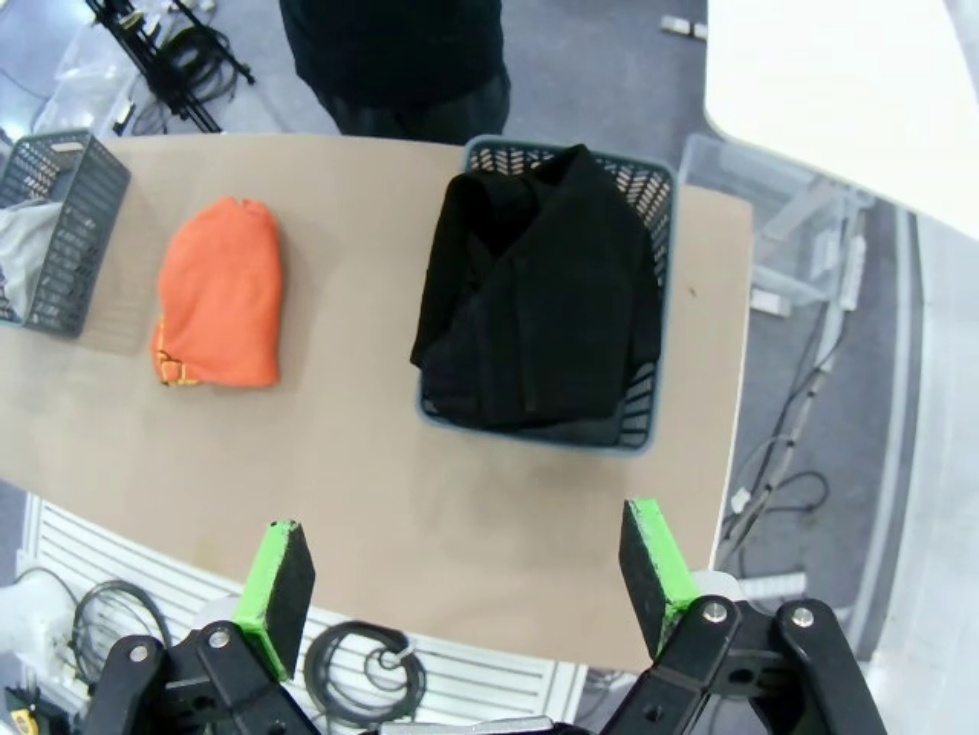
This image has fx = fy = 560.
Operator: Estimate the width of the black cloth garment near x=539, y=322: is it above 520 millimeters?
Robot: no
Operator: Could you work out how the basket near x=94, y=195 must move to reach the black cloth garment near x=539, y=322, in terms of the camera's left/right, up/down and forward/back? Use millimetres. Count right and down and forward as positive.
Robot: [+618, +224, -186]
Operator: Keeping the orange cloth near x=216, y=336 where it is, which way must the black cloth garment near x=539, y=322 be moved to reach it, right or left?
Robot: left
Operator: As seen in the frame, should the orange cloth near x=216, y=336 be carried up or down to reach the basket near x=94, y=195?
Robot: up
